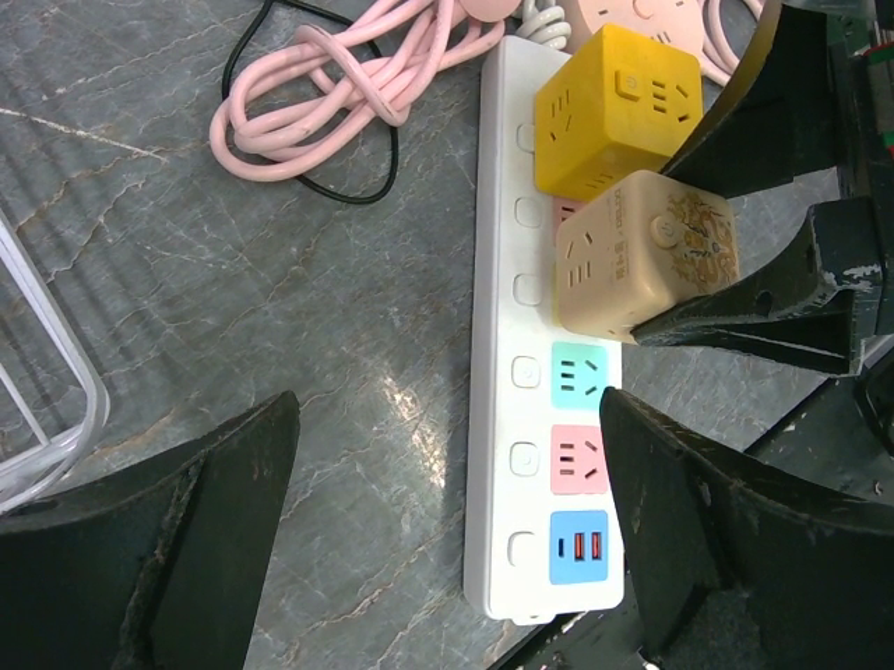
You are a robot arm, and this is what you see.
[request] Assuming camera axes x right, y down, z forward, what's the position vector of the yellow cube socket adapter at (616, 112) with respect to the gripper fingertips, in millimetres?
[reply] [72, -117, 89]
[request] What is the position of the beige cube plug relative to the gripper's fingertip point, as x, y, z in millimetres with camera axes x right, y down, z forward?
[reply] [76, -53, 59]
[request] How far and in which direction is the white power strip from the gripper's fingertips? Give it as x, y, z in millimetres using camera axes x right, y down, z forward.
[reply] [45, 83, 110]
